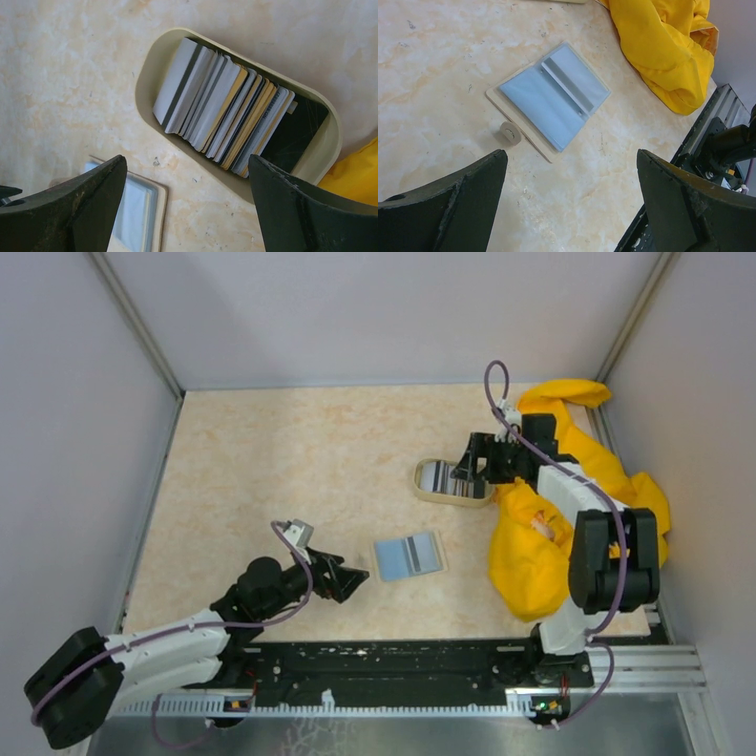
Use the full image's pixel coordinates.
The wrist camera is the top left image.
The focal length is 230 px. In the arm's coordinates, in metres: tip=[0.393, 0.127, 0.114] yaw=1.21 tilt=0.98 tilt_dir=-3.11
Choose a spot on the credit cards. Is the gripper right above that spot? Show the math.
Credit cards: at (234, 121)
Spot straight below the gripper: (223, 150)
Gap right in the picture ≈ 0.010 m
Gap up in the picture ≈ 0.026 m
Picture right, in the arm's axes = (cos(yaw), sin(yaw)) = (cos(1.21), sin(1.21)) = (0.353, 0.936)
Picture up, in the arm's axes = (-sin(yaw), cos(yaw)) = (-0.936, 0.353)
Move = gap right × picture right + gap up × picture up = 0.010 × (0.353, 0.936) + 0.026 × (-0.936, 0.353) = (-0.021, 0.019) m
Target = tip + move = (0.393, 0.127) + (-0.021, 0.019) = (0.372, 0.146) m
Distance to move = √((-0.021)² + 0.019²) = 0.028 m
Lined up (within 0.02 m)? 0.028 ≥ 0.02, so no
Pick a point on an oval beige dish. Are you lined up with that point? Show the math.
Oval beige dish: at (149, 78)
Spot straight below the gripper: (223, 150)
Gap right in the picture ≈ -0.083 m
Gap up in the picture ≈ 0.072 m
Picture right, in the arm's axes = (cos(yaw), sin(yaw)) = (cos(1.21), sin(1.21)) = (0.353, 0.936)
Picture up, in the arm's axes = (-sin(yaw), cos(yaw)) = (-0.936, 0.353)
Move = gap right × picture right + gap up × picture up = -0.083 × (0.353, 0.936) + 0.072 × (-0.936, 0.353) = (-0.097, -0.052) m
Target = tip + move = (0.393, 0.127) + (-0.097, -0.052) = (0.296, 0.075) m
Distance to move = √((-0.097)² + (-0.052)²) = 0.110 m
Lined up (within 0.02 m)? 0.110 ≥ 0.02, so no
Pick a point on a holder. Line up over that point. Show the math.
Holder: at (139, 210)
Spot straight below the gripper: (223, 150)
Gap right in the picture ≈ -0.123 m
Gap up in the picture ≈ -0.085 m
Picture right, in the arm's axes = (cos(yaw), sin(yaw)) = (cos(1.21), sin(1.21)) = (0.353, 0.936)
Picture up, in the arm's axes = (-sin(yaw), cos(yaw)) = (-0.936, 0.353)
Move = gap right × picture right + gap up × picture up = -0.123 × (0.353, 0.936) + (-0.085) × (-0.936, 0.353) = (0.036, -0.145) m
Target = tip + move = (0.393, 0.127) + (0.036, -0.145) = (0.429, -0.018) m
Distance to move = √(0.036² + (-0.145)²) = 0.149 m
Lined up before moving (within 0.02 m)? 0.149 ≥ 0.02, so no
